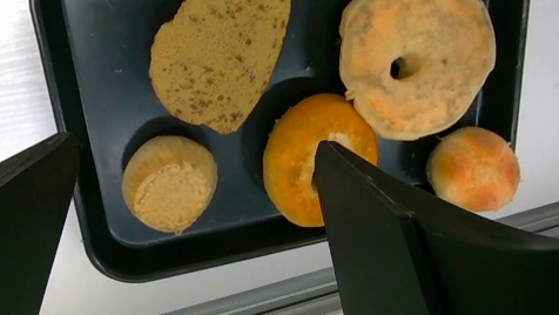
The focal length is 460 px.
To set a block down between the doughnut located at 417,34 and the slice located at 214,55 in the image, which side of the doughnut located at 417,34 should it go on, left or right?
left

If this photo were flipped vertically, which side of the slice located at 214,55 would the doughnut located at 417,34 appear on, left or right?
right

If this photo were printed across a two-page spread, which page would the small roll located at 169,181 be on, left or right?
left

